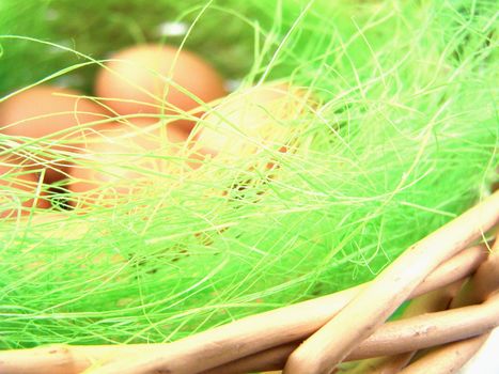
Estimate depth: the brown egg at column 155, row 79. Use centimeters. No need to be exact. Looks like 42 cm.
